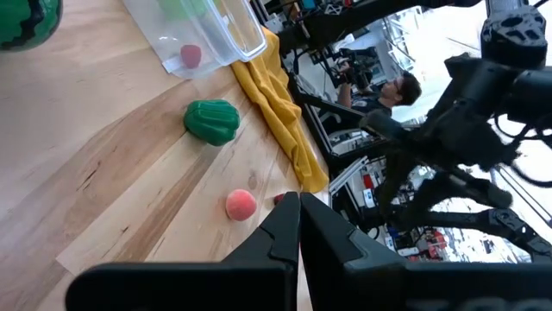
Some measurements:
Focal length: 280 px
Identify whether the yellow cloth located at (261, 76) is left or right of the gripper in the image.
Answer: Left for the yellow cloth located at (261, 76).
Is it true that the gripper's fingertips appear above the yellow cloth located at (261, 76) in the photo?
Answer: No.
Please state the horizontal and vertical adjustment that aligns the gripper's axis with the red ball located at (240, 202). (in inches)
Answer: Move the gripper 2.0 in left and 3.6 in down.
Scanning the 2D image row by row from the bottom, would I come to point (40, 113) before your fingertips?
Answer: No.
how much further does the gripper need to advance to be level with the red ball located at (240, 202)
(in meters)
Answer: 0.170 m forward.
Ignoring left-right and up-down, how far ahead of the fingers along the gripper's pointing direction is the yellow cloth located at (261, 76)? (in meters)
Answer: Something like 0.426 m.
